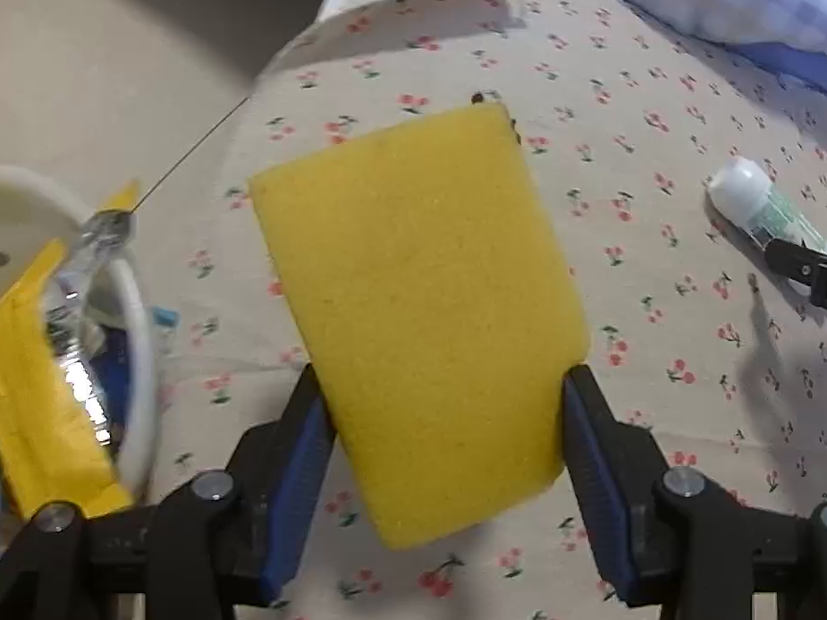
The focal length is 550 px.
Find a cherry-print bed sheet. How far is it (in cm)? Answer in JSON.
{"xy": [646, 394], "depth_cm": 23.7}
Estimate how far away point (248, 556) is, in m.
0.06
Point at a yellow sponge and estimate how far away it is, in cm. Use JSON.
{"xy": [424, 305], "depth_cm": 10.9}
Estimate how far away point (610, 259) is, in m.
0.26
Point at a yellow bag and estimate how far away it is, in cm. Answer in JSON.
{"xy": [29, 394], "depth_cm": 15.6}
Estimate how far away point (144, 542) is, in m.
0.06
